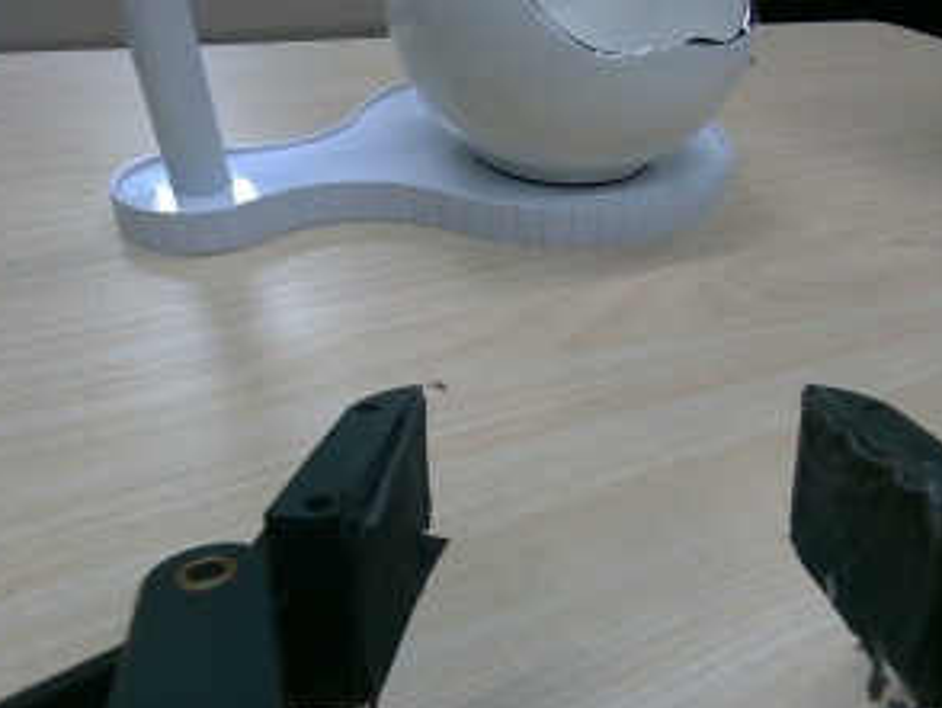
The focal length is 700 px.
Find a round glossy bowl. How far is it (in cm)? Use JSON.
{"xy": [575, 88], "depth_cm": 22.2}
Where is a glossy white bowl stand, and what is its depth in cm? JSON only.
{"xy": [209, 197], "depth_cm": 23.9}
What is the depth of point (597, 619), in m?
0.141
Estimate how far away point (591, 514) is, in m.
0.163
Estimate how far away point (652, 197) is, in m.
0.270
